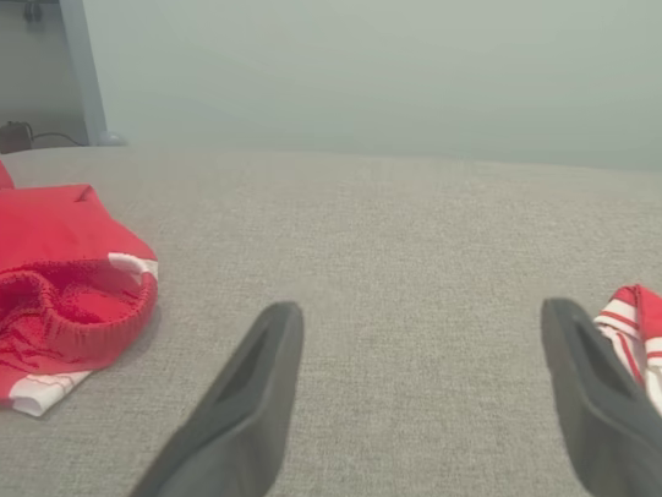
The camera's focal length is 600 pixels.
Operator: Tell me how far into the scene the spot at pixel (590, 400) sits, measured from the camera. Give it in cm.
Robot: 7.5 cm
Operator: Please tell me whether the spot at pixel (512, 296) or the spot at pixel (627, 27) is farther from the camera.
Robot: The spot at pixel (627, 27)
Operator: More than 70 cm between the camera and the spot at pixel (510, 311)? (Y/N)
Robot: N
